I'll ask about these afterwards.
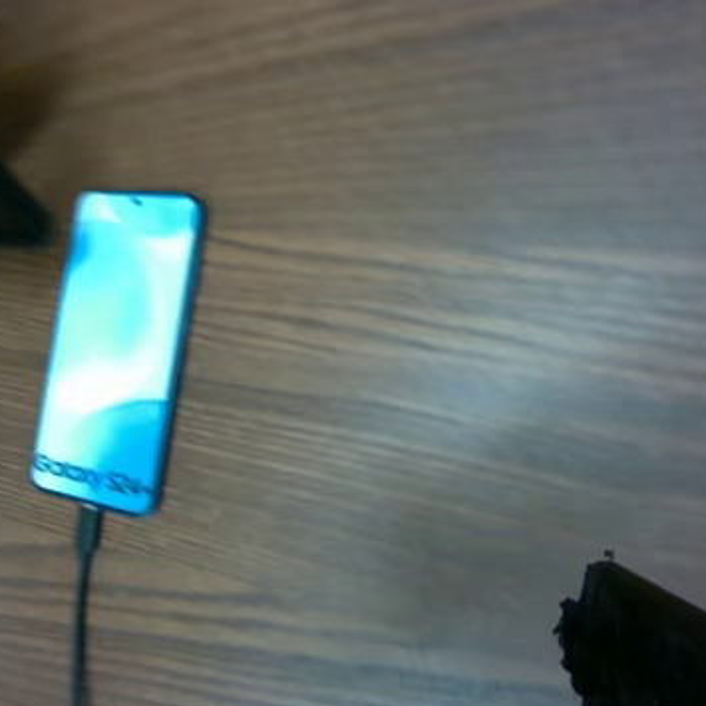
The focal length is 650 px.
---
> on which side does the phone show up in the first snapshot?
left
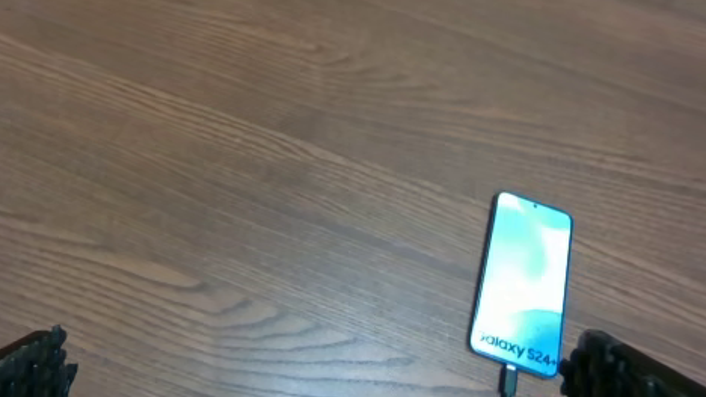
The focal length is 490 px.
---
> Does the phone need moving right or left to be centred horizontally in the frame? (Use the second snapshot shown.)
left
